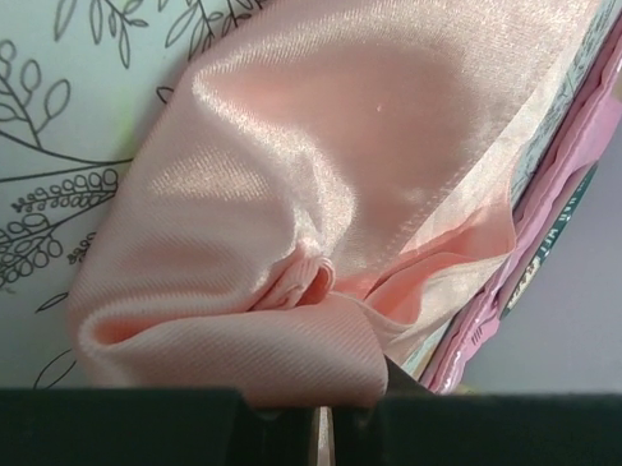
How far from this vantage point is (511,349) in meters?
0.79

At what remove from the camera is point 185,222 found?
0.263 feet

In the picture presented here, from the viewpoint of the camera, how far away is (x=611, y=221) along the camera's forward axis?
683 millimetres

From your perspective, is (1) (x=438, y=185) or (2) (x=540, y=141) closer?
(1) (x=438, y=185)

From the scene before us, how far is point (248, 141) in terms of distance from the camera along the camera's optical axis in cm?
8.4

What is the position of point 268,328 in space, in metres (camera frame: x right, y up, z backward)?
(-0.007, -0.015, -0.080)

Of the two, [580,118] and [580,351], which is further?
[580,351]

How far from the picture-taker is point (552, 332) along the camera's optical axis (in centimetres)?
74.8

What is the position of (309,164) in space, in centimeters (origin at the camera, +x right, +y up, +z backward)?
(0.0, 1.4, -10.2)

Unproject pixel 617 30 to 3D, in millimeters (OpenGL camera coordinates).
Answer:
(210, 139, -335)

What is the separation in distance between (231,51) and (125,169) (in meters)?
0.02

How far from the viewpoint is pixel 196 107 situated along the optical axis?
0.252 ft

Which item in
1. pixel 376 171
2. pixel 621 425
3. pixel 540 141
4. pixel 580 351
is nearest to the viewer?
pixel 621 425

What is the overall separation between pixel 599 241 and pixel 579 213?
48 millimetres

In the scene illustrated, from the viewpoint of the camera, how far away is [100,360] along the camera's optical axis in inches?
3.13

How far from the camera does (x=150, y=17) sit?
0.07 m

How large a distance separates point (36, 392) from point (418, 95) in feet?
0.32

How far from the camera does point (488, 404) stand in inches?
1.28

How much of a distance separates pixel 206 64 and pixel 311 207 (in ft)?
0.13

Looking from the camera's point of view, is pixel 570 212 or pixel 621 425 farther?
pixel 570 212

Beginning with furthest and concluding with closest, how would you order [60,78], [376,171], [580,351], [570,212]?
[580,351] > [570,212] > [376,171] > [60,78]

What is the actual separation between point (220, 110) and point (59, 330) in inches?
1.75

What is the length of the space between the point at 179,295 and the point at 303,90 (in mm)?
42
